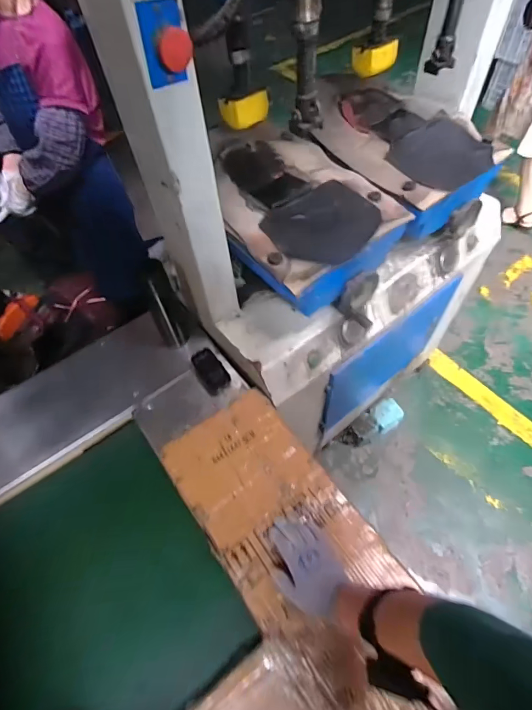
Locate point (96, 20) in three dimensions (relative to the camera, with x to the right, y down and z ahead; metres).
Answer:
(-0.213, -0.419, 0.469)

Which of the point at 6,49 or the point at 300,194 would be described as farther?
the point at 6,49

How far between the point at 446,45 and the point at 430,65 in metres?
0.038

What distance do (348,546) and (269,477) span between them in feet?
0.601

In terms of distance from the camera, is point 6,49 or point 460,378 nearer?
point 6,49

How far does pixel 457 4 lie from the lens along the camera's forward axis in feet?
2.181

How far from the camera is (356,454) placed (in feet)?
4.889

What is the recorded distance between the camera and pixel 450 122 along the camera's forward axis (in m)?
0.863

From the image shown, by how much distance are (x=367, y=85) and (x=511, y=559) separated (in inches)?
59.64

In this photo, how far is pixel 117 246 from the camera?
1387mm

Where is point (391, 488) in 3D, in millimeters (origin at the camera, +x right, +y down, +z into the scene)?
(476, 508, 1423)

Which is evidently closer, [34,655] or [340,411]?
[34,655]

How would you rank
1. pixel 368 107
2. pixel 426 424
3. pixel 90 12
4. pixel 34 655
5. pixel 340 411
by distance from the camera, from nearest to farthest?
pixel 90 12, pixel 34 655, pixel 368 107, pixel 340 411, pixel 426 424

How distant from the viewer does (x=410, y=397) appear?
159.7 cm

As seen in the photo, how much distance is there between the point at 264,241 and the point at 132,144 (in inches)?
10.45

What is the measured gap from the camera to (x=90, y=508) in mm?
752

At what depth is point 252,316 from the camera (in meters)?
0.853

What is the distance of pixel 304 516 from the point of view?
26.86 inches

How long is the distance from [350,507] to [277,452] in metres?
0.168

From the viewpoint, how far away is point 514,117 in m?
1.895

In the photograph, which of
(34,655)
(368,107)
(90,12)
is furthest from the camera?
(368,107)

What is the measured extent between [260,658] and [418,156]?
101.6 cm

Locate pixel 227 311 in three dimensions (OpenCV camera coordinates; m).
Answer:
(-0.082, -0.094, 0.807)
